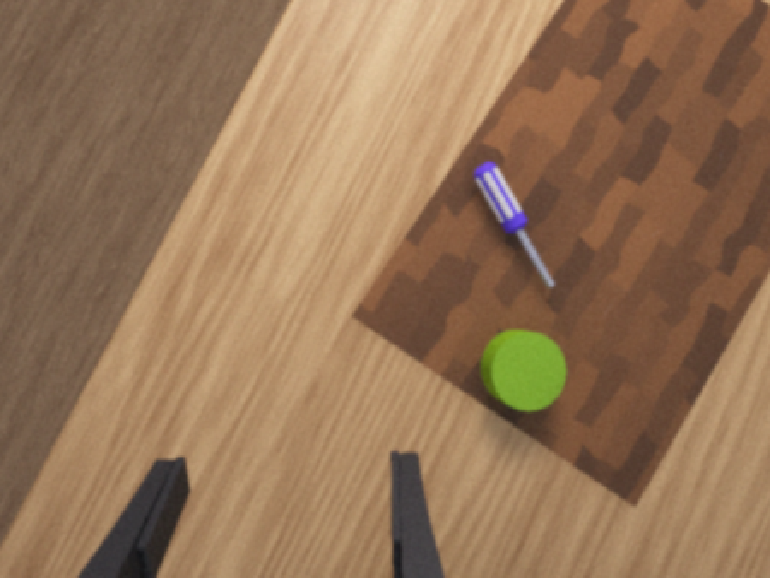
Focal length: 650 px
| Image up/down needed from the tool axis for the spot at pixel (242, 122) | up |
| end effector to the cap axial | 0.212 m |
| lateral move to align with the spot at pixel (242, 122) | left: 0.064 m |
| required lateral move for the cap | right |
| side shift to align with the screwdriver | right: 0.098 m |
| L/R of the spot at pixel (497, 108) w.r.t. gripper | right |
| distance, fingertips to the spot at pixel (464, 312) | 0.265 m |
